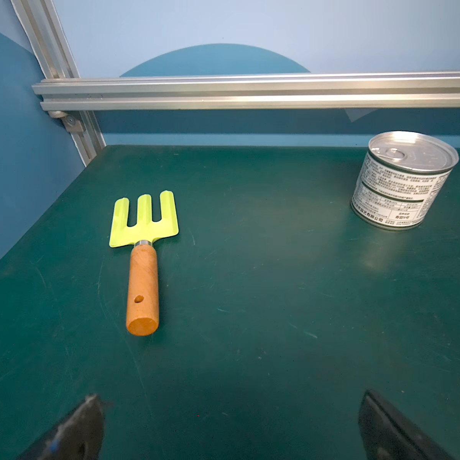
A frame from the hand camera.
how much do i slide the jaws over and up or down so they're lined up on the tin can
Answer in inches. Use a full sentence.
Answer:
In the wrist camera view, aligning the jaws with the tin can takes a move of 6 inches to the right and 1 inch up.
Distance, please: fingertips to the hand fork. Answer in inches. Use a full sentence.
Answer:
The Euclidean distance from the gripper fingertips to the hand fork is 6 inches.
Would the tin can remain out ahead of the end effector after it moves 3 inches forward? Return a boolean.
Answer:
true
